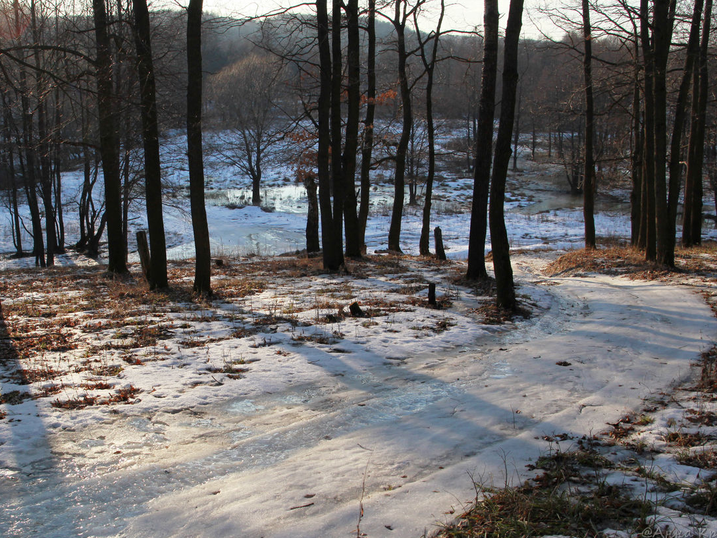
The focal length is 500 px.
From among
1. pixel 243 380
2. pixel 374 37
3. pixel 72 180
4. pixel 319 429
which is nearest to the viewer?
pixel 319 429

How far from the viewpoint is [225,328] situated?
807 cm

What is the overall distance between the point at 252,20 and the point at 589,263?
12.0 metres

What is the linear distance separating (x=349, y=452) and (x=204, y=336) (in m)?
4.16

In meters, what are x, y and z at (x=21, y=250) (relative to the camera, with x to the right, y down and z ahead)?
(-19.86, -1.09, 30.08)

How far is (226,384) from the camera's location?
5.71 meters

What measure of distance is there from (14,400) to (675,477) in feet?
19.6

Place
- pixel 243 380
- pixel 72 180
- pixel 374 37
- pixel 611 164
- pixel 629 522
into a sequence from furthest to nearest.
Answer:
pixel 72 180 > pixel 611 164 > pixel 374 37 > pixel 243 380 > pixel 629 522

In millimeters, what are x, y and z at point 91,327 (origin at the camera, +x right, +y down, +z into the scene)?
(-4273, 937, 8142)

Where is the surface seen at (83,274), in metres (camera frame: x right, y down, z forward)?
(-8.91, 0.19, 16.53)

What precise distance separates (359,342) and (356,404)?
2.09 m

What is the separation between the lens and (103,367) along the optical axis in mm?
6182

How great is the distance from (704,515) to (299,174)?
65.9 feet

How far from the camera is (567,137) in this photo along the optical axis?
209ft

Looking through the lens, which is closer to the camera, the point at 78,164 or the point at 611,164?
the point at 611,164

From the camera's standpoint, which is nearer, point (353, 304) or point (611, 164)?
point (353, 304)

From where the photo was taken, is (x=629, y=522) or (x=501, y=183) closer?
(x=629, y=522)

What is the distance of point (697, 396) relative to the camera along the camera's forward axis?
16.4 feet

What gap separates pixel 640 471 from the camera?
354cm

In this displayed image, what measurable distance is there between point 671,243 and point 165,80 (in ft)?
44.4

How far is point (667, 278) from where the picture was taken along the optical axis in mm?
12613

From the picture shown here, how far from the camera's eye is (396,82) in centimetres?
1781

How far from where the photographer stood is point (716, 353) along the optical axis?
6.44 metres
